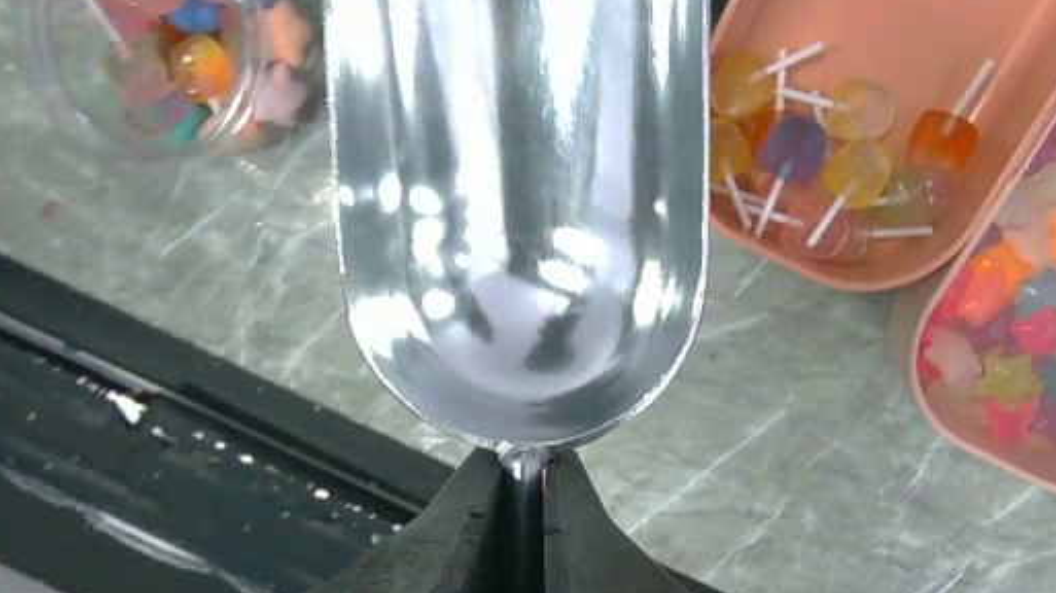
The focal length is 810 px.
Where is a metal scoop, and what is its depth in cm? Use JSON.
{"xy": [517, 19], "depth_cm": 11.4}
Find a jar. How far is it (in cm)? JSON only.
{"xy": [169, 29], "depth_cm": 29.7}
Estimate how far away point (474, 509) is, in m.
0.110
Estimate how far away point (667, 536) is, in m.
0.349
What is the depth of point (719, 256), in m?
0.312
